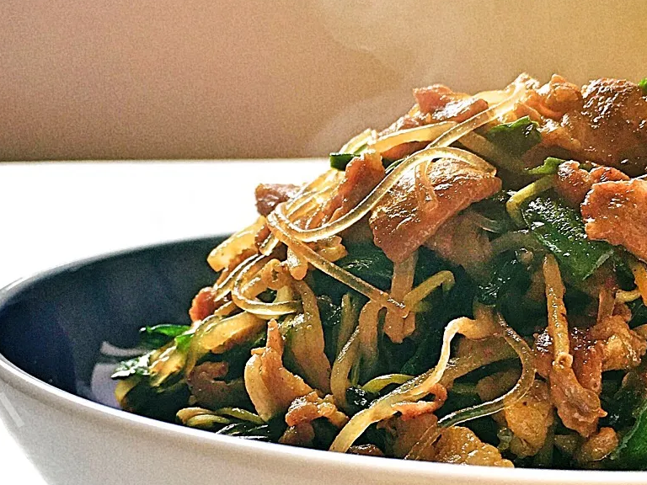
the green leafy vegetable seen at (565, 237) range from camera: 38.0 cm
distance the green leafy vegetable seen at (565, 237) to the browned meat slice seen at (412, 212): 3.8 cm
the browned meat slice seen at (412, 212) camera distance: 38.6 cm
